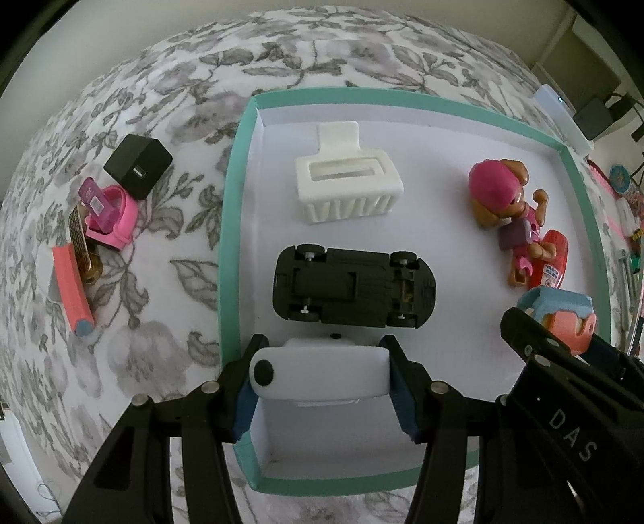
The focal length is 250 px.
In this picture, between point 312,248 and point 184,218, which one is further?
point 184,218

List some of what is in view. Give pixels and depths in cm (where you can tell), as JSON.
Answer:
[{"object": "coral bar", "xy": [73, 294]}, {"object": "shallow teal-rimmed white tray", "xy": [232, 210], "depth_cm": 11.9}, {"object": "black cube charger", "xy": [139, 165], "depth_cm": 12.8}, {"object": "white rounded block", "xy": [318, 373], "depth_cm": 8.3}, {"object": "red case", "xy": [558, 246]}, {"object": "upturned black toy car", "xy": [354, 288], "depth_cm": 10.6}]

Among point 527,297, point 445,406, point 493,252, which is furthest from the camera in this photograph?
point 493,252

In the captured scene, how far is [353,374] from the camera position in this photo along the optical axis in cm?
8.5

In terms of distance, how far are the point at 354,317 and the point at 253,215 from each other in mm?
85

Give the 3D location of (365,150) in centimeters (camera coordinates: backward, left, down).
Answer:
(-12.1, -2.4, -6.9)

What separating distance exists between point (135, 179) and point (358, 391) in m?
0.192

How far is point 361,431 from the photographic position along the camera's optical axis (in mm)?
120

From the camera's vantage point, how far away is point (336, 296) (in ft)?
0.346

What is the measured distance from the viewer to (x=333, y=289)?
4.17 inches

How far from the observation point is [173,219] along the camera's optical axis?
0.477 feet

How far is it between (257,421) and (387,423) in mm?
74

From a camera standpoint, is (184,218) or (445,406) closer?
(445,406)

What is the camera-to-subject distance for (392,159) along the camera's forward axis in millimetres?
146

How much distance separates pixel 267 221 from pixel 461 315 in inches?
5.06

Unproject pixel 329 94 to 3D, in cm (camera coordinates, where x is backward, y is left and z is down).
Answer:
(-13.2, -0.5, -12.1)

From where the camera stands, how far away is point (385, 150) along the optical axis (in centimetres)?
14.8

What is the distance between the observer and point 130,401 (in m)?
0.123
